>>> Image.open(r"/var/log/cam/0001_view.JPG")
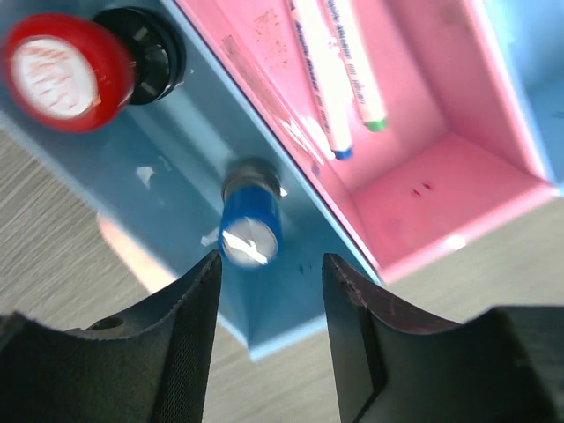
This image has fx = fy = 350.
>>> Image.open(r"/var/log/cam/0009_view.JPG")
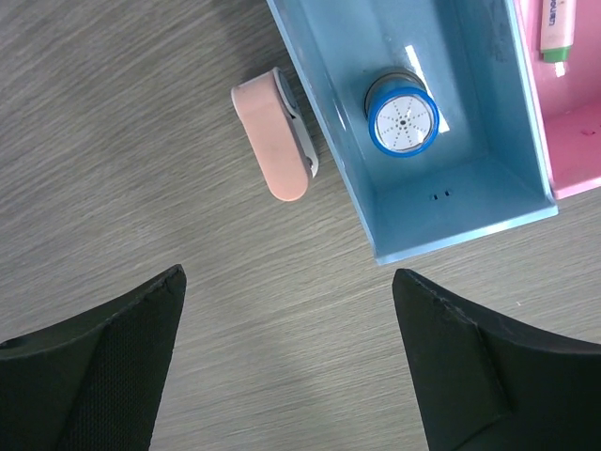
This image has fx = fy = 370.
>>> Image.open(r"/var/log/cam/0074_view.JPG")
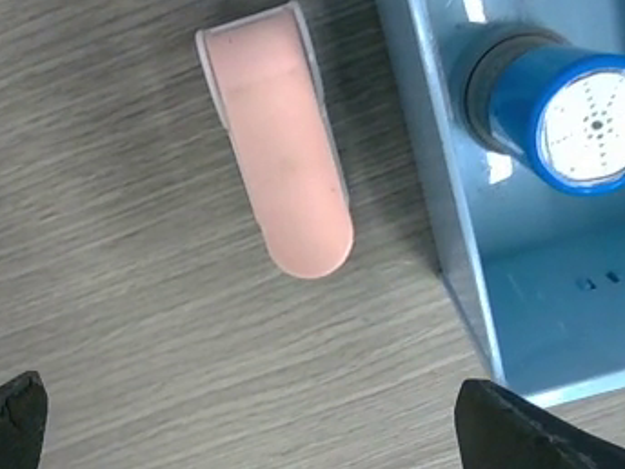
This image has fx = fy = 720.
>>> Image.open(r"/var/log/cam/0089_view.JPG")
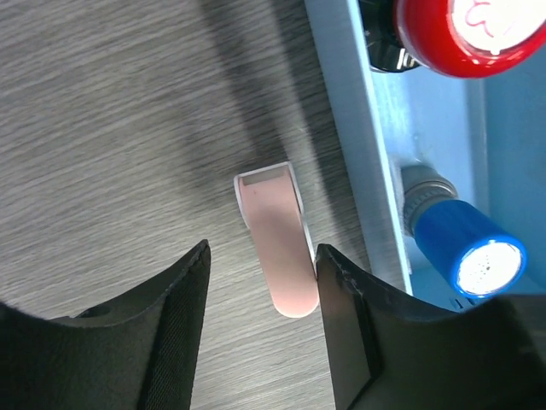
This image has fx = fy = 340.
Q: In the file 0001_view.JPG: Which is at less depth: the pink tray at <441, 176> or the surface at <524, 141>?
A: surface at <524, 141>
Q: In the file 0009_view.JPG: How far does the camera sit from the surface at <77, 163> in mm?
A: 240
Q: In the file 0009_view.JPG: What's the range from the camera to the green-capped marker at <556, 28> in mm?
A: 171
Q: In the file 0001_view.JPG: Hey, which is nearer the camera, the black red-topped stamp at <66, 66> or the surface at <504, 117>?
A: black red-topped stamp at <66, 66>
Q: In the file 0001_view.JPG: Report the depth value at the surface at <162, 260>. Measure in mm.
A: 148
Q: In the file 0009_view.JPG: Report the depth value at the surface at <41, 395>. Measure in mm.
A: 64
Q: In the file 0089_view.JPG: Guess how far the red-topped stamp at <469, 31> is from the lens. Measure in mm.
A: 72
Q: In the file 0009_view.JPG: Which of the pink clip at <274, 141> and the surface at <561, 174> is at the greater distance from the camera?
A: pink clip at <274, 141>
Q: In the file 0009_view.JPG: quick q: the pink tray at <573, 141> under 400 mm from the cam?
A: yes
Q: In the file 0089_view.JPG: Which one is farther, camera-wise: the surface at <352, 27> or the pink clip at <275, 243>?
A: pink clip at <275, 243>
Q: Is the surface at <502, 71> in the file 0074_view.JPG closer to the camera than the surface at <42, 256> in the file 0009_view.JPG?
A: yes
